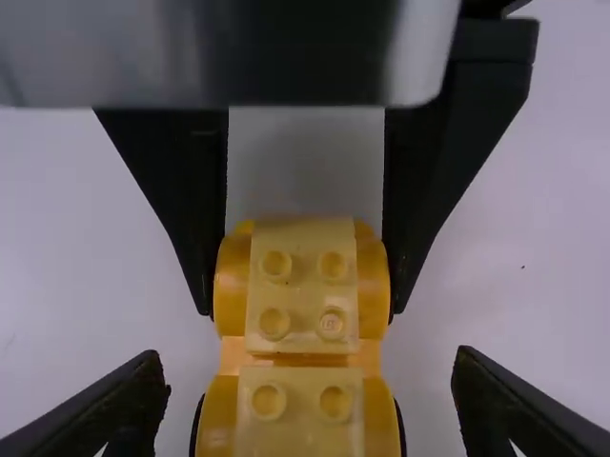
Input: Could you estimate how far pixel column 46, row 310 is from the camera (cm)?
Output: ~14.0 cm
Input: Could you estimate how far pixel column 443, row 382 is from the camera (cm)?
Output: ~13.6 cm
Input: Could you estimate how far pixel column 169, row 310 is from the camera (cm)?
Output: ~14.2 cm
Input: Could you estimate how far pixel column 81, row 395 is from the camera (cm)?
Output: ~6.9 cm
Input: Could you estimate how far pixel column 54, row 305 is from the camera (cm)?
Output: ~14.1 cm
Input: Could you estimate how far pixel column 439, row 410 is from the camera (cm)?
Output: ~13.2 cm
